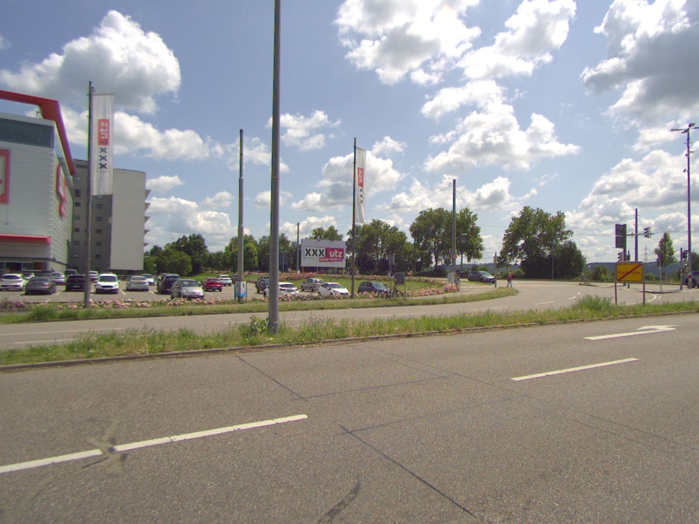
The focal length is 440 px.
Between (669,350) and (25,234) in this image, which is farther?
(25,234)

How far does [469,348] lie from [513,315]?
4339 millimetres

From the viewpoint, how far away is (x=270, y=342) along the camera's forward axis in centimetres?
787

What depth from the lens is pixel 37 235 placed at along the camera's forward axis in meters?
65.7

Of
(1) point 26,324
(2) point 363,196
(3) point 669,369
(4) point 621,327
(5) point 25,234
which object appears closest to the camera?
(3) point 669,369

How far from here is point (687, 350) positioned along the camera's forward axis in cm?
773

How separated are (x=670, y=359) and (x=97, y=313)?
19.0 m

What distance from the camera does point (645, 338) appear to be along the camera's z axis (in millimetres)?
8915

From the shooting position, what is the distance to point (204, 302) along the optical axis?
20.9m

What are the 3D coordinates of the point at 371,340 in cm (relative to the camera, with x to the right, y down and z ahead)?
(42, 142, 825)

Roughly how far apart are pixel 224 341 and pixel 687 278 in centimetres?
4627

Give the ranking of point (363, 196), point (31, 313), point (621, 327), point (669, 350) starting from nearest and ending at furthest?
point (669, 350)
point (621, 327)
point (31, 313)
point (363, 196)

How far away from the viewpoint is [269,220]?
8824 millimetres

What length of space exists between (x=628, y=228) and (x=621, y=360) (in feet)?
155

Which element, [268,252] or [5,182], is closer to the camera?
[268,252]

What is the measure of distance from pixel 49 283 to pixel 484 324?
37781mm

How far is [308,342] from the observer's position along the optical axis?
806 centimetres

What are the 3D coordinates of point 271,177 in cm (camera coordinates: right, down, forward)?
(-158, -164, 889)

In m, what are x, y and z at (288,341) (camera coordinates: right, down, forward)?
(-1.13, 1.39, 8.05)

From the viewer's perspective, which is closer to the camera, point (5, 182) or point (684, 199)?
point (684, 199)

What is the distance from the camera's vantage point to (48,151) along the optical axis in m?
71.0

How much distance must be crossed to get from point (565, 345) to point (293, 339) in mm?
4977

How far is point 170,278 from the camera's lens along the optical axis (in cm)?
4054
